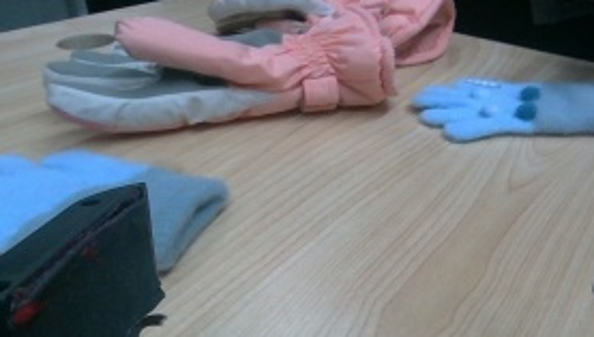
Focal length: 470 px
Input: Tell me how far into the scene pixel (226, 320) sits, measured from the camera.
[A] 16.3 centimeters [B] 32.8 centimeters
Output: [A] 16.3 centimeters
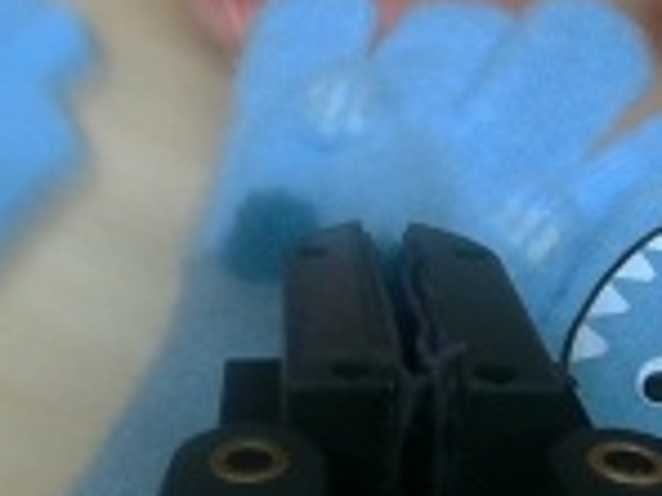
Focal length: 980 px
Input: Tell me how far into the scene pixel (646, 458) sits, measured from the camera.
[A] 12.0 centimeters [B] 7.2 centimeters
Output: [B] 7.2 centimeters
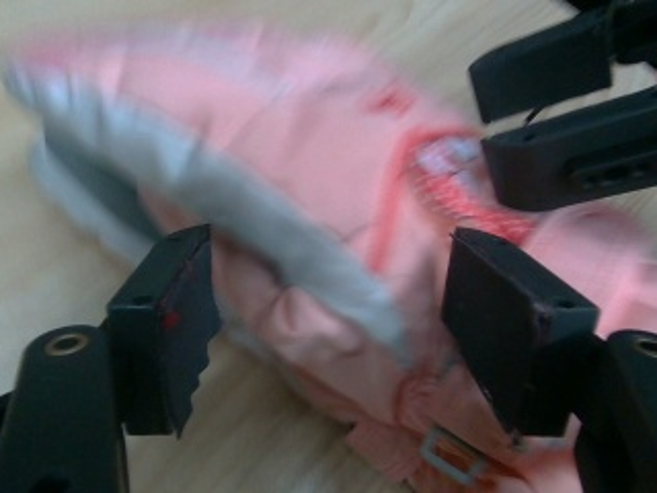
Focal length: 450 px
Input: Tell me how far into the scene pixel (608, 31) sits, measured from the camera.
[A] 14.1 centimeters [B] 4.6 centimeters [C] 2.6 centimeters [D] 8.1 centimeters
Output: [A] 14.1 centimeters
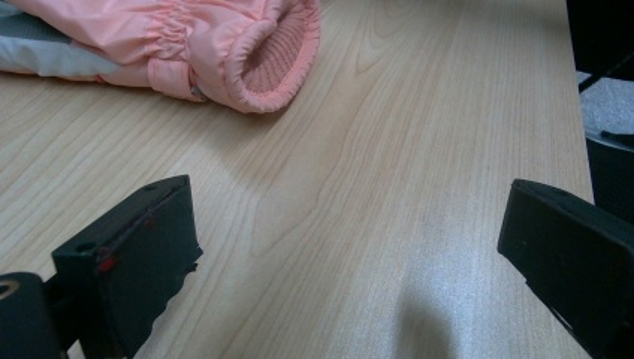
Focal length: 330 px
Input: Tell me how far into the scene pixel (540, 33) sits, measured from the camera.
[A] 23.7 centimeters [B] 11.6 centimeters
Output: [A] 23.7 centimeters
